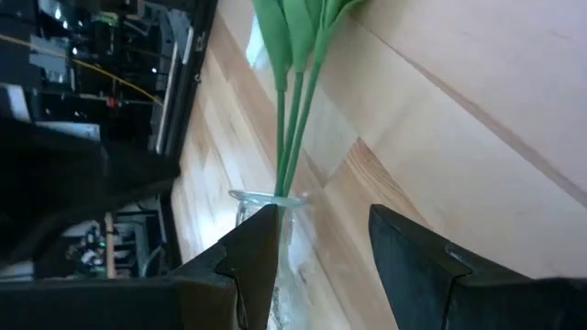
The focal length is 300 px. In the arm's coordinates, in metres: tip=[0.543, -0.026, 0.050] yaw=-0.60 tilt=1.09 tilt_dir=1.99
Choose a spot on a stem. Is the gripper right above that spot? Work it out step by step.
Stem: pixel (300, 128)
Spot straight below the gripper: (407, 216)
Offset right in the image ≈ -0.054 m
Offset up in the image ≈ 0.049 m
Image right, in the arm's axes = (cos(yaw), sin(yaw)) = (cos(-0.60), sin(-0.60)) = (0.825, -0.565)
Image up, in the arm's axes = (-sin(yaw), cos(yaw)) = (0.565, 0.825)
Move = offset right × image right + offset up × image up = -0.054 × (0.825, -0.565) + 0.049 × (0.565, 0.825) = (-0.017, 0.071) m
New position = tip + move = (0.543, -0.026) + (-0.017, 0.071) = (0.526, 0.045) m
Length of the move = √((-0.017)² + 0.071²) = 0.073 m
Lined up (within 0.02 m)? 0.073 ≥ 0.02, so no
